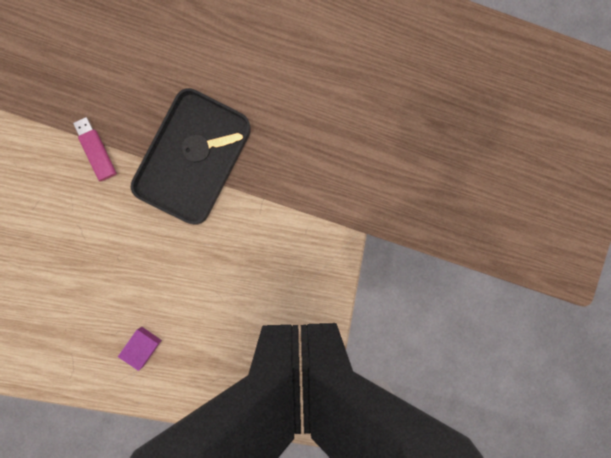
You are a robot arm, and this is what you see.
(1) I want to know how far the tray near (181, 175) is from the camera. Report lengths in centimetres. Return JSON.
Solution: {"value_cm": 38.2}
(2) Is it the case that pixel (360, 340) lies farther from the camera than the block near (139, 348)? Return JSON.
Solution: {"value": true}
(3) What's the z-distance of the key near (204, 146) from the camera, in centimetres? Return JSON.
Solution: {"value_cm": 38.0}
